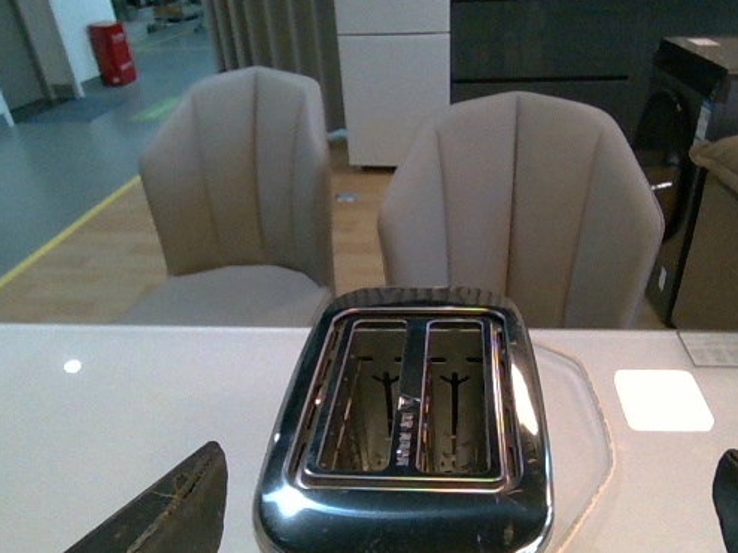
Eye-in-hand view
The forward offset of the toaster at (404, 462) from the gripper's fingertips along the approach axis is 15.9 centimetres.
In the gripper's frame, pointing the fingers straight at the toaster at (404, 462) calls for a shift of 1.7 centimetres left and 14.3 centimetres down.
